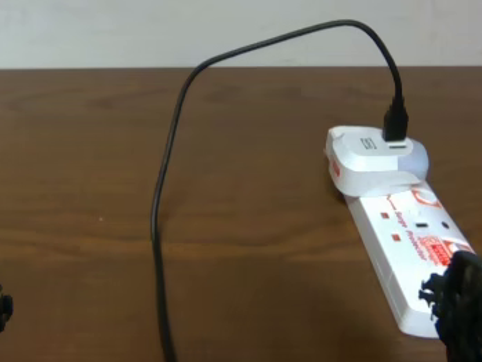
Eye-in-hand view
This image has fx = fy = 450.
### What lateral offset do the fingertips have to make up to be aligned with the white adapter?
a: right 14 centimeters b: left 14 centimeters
a

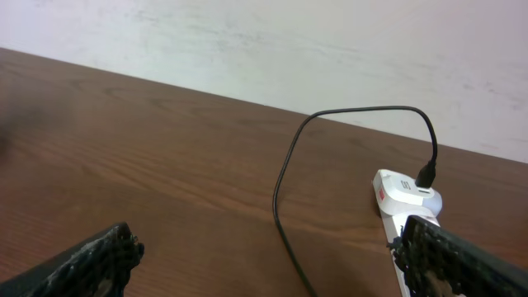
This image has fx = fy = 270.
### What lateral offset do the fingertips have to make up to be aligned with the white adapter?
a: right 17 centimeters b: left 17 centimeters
a

